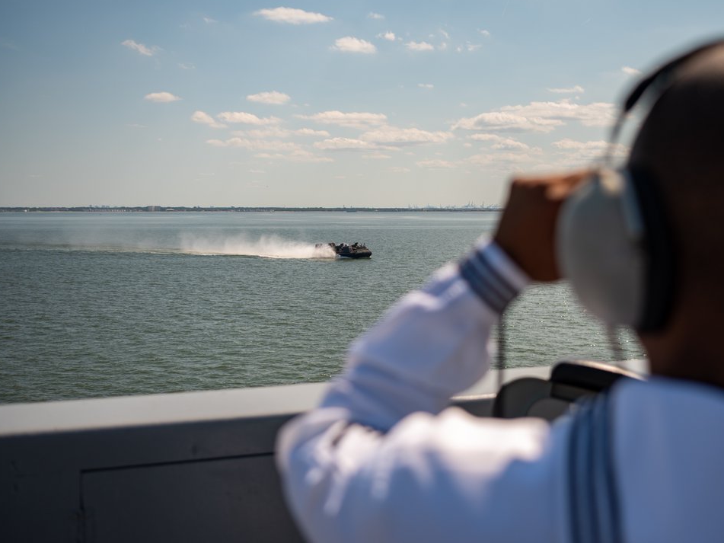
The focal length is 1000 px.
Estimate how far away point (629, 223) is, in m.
0.721
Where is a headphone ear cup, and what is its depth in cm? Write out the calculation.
Position in the image: (605, 247)
Opposite edges: (596, 173), (616, 324)
Size in pixels = sqrt((616 - 596)^2 + (324 - 173)^2) = 152 px
Physical size ≈ 11.2 cm
Depth = focal length * physical size / size in pixels = 1000 * 11.2 / 152 = 73.7 cm
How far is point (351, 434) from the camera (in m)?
0.773
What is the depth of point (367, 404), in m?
0.799
